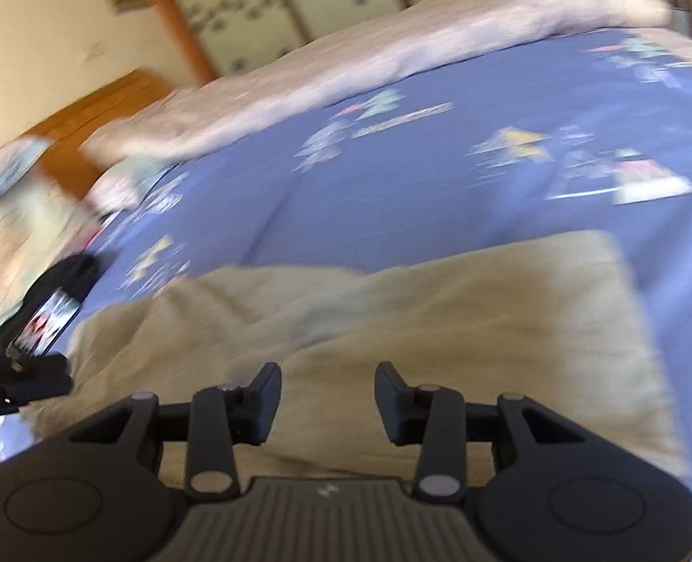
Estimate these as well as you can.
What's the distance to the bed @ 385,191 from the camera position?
40.2 centimetres

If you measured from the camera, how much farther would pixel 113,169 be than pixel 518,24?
43.2 centimetres

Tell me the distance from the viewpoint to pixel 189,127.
113.6 centimetres

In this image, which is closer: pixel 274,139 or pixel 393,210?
Pixel 393,210

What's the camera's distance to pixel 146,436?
6.8 centimetres

